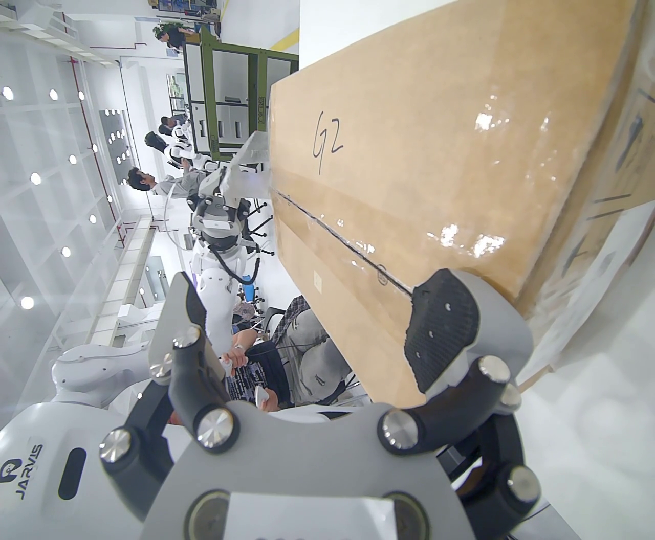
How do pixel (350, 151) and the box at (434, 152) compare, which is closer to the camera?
box at (434, 152)

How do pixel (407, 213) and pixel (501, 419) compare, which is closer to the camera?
pixel (501, 419)

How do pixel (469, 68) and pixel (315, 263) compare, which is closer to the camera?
pixel (469, 68)

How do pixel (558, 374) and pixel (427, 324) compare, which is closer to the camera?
pixel (427, 324)

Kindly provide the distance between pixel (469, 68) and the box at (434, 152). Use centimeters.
2.9

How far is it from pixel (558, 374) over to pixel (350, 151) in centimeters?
26.5

